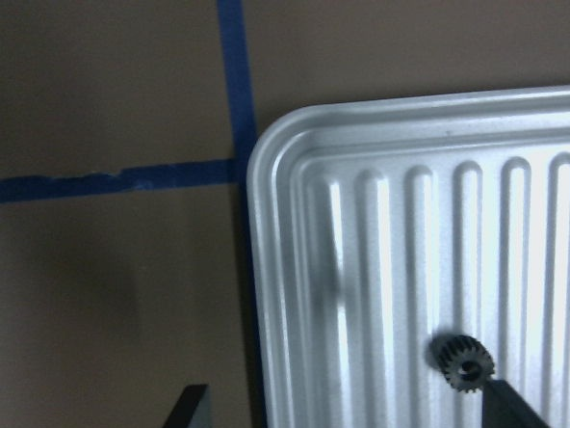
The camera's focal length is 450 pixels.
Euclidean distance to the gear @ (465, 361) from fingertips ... 61 mm.
